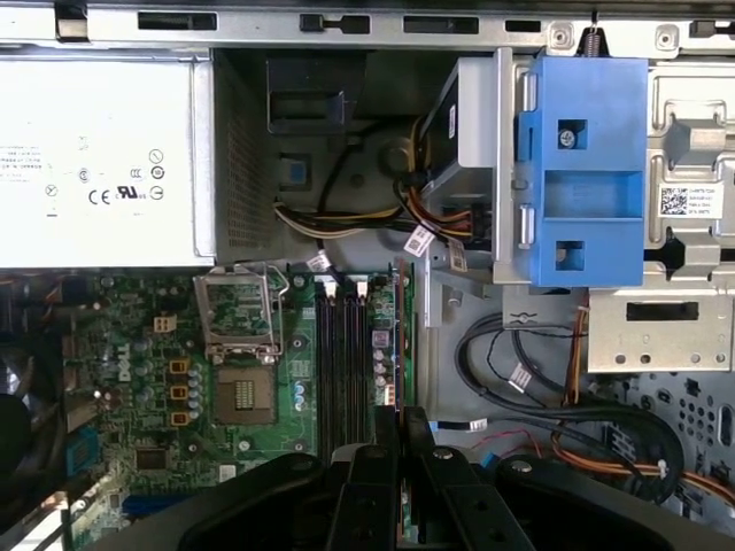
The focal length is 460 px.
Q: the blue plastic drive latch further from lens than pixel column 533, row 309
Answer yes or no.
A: no
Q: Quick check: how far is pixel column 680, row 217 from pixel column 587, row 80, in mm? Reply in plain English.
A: About 64 mm.
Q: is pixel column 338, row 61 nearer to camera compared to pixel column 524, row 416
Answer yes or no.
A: yes
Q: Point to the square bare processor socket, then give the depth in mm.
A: column 244, row 396, 318 mm
